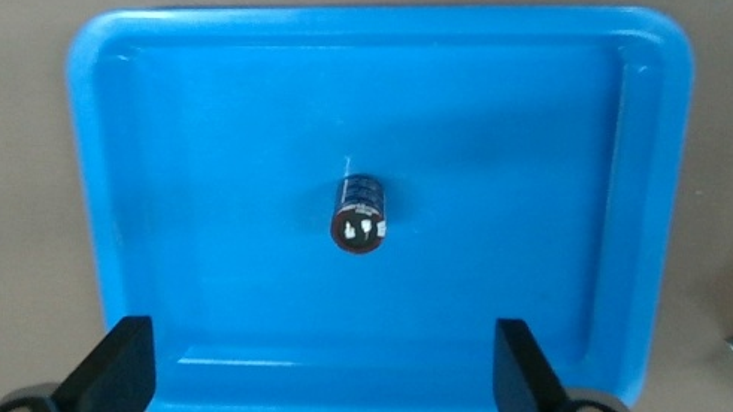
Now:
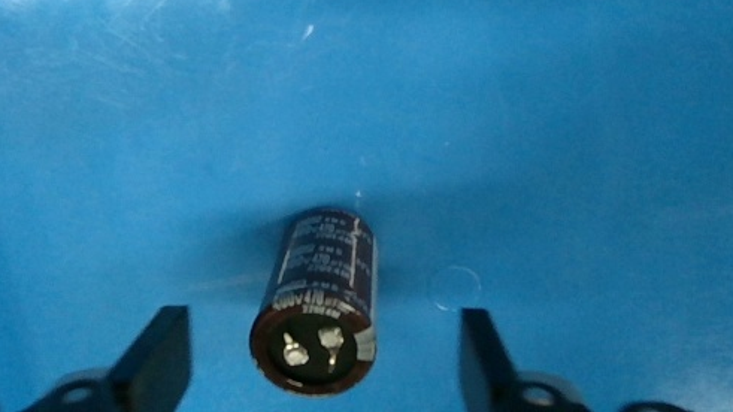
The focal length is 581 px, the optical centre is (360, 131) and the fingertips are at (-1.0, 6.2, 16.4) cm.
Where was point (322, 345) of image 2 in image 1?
[362, 228]
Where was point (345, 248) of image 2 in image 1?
[372, 190]
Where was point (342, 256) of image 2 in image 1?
[371, 193]
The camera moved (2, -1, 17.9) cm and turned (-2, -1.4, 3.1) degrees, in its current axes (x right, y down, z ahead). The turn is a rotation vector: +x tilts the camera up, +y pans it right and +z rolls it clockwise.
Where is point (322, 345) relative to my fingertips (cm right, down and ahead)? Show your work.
In image 1: (362, 228)
Lens distortion: small
With the camera's turn undone = (362, 228) rotated by (2, 1.4, -3.1) degrees = (381, 207)
Disparity in y = 207 − 345 = -138 px
Pixels from centre = 207 − 131 = 76 px
Depth = (focal length × move down − pixels from centre × move ahead) / disparity = (581 × (-1) − 76 × 17.9) / (-138) = (-581 − 1360.4) / (-138) = -1941.4 / (-138) = 14.1 cm
Right of the camera = (x − centre x) × depth / focal length = (322 − 360) × 14.1 / 581 = -0.9 cm
Down from the camera = (y − centre y) × depth / focal length = (345 − 131) × 14.1 / 581 = 5.2 cm
From the fingertips = (right, down, depth) − fingertips = (-0.9, 5.2, 14.1) − (-1.0, 6.2, 16.4) = (0.1, -1.0, -2.3) cm
Would closing now pinch that exact spot? maybe
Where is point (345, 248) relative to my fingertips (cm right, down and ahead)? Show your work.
In image 1: (372, 190)
Lens distortion: small
With the camera's turn undone = (372, 190) rotated by (2, 1.4, -3.1) degrees = (389, 169)
Disparity in y = 169 − 248 = -79 px
Pixels from centre = 169 − 131 = 38 px
Depth = (focal length × move down − pixels from centre × move ahead) / disparity = (581 × (-1) − 38 × 17.9) / (-79) = (-581 − 680.2) / (-79) = -1261.2 / (-79) = 16.0 cm
Right of the camera = (x − centre x) × depth / focal length = (345 − 360) × 16.0 / 581 = -0.4 cm
Down from the camera = (y − centre y) × depth / focal length = (248 − 131) × 16.0 / 581 = 3.2 cm
From the fingertips = (right, down, depth) − fingertips = (-0.4, 3.2, 16.0) − (-1.0, 6.2, 16.4) = (0.6, -3.0, -0.4) cm
Would closing now pinch that exact spot? no
